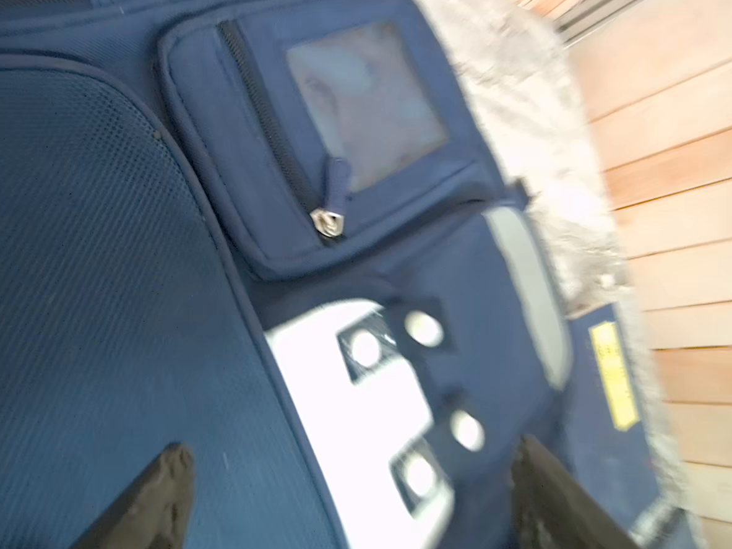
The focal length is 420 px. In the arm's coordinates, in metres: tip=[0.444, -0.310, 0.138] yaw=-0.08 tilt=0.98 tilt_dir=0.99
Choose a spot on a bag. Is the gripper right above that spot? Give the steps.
Bag: at (25, 224)
Spot straight below the gripper: (226, 433)
Offset right in the picture ≈ -0.072 m
Offset up in the picture ≈ 0.057 m
Picture right, in the arm's axes = (cos(yaw), sin(yaw)) = (cos(-0.08), sin(-0.08)) = (0.997, -0.080)
Picture up, in the arm's axes = (-sin(yaw), cos(yaw)) = (0.080, 0.997)
Move = offset right * picture right + offset up * picture up = -0.072 * (0.997, -0.080) + 0.057 * (0.080, 0.997) = (-0.067, 0.063) m
New position = tip + move = (0.444, -0.310) + (-0.067, 0.063) = (0.377, -0.247) m
Length of the move = sqrt((-0.067)^2 + 0.063^2) = 0.092 m
Lined up (within 0.02 m)? 0.092 >= 0.02, so no
